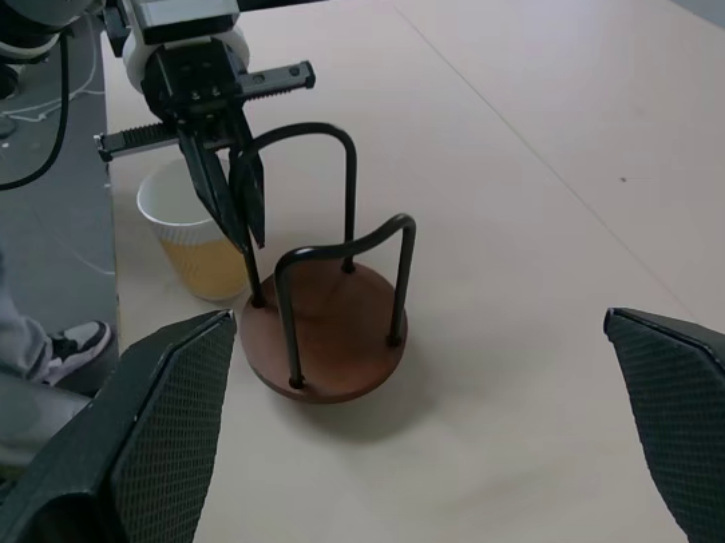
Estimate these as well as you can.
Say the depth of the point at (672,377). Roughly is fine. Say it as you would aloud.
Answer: Three inches.
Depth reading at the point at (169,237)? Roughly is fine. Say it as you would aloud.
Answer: Thirteen inches.
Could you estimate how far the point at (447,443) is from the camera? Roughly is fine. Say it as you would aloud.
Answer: Twelve inches.
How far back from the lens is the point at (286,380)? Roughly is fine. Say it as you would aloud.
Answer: Twelve inches.
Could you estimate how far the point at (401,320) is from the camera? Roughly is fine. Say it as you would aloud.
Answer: Thirteen inches.
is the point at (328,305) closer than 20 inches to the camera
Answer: Yep.
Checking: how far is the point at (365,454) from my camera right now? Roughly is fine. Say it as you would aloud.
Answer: Twelve inches.
